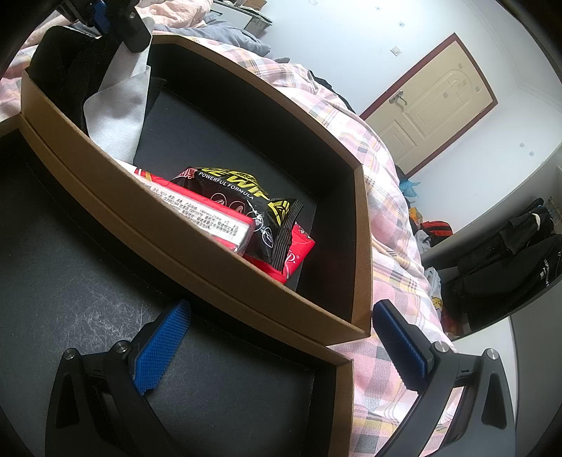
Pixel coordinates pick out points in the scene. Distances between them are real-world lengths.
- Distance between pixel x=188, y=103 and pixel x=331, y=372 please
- About 0.357 m apart.
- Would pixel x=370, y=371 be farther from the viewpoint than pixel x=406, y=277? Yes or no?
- No
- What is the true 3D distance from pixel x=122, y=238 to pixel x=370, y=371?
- Approximately 0.206 m.
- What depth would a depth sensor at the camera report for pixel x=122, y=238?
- About 0.105 m.
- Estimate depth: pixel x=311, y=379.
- Somewhere near 0.154 m.
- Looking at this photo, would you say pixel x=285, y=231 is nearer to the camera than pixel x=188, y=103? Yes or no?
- Yes
